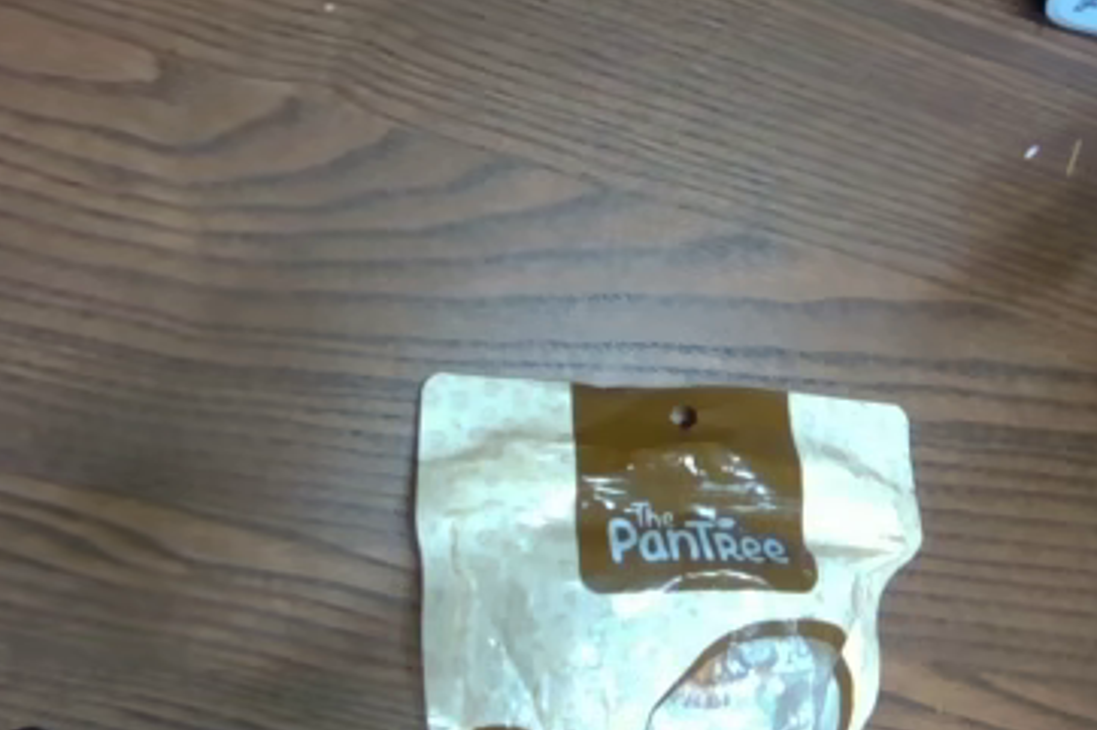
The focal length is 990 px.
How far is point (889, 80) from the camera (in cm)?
32.5
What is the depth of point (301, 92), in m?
0.282
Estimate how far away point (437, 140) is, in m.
0.291
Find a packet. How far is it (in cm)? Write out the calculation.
Pixel: (674, 528)
Endpoints: (425, 678), (877, 678)
Size in pixels = 877 - 425 = 452 px
Actual size ≈ 14.1 cm
Depth = focal length * actual size / size in pixels = 990 * 14.1 / 452 = 30.9 cm
